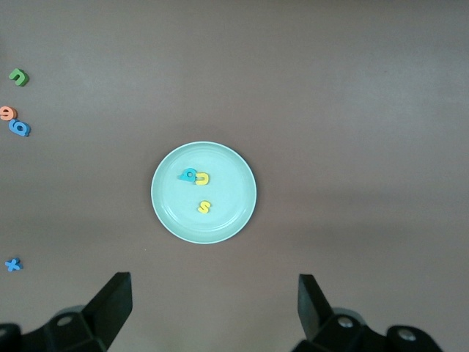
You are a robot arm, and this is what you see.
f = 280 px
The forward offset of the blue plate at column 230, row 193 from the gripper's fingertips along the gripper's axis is 392 mm.
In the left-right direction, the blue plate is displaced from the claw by 3 mm right.
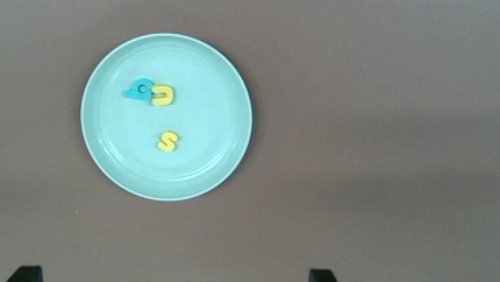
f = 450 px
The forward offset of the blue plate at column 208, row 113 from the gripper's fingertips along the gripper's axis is 379 mm.
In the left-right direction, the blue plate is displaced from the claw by 13 mm right.
